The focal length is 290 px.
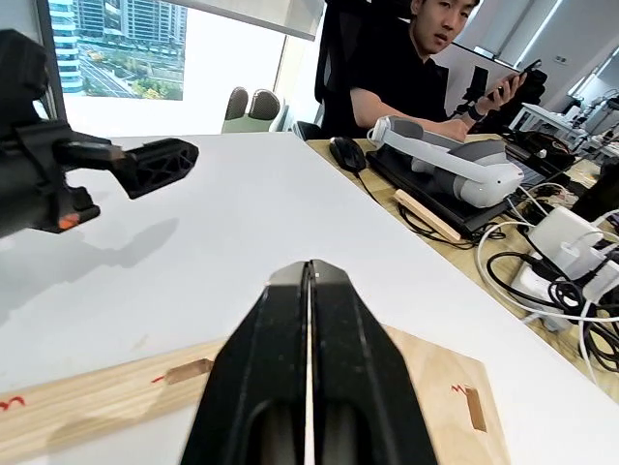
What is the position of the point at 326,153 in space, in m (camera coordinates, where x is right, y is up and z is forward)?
(0.035, 0.194, 0.596)

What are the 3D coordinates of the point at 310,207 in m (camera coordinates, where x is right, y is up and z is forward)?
(0.002, 0.060, 0.424)

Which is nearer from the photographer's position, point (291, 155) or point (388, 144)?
point (291, 155)

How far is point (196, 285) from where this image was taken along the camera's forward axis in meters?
0.27

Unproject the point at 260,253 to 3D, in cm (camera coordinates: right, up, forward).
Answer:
(-5.5, -0.5, 32.8)

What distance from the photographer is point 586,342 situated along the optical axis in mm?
381

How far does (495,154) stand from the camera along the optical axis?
0.52m

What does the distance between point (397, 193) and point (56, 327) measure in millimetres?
484

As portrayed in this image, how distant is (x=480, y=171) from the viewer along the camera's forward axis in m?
0.50

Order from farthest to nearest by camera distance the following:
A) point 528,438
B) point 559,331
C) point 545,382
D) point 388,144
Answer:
point 388,144 > point 559,331 > point 545,382 > point 528,438

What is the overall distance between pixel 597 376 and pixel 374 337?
49.2 cm

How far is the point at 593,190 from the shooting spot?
2.752 feet

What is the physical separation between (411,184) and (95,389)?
0.55 meters

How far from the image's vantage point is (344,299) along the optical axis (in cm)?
7.3

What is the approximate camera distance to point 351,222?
429 mm

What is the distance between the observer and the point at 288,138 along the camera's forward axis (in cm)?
57.8

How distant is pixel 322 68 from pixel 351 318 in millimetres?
1140

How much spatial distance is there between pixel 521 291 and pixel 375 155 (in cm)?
36.2

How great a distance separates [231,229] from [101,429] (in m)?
0.21

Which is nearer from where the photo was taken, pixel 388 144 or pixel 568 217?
pixel 568 217

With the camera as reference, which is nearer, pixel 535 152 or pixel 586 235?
pixel 586 235

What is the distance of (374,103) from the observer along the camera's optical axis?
3.039ft

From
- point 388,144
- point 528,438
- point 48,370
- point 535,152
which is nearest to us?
point 48,370
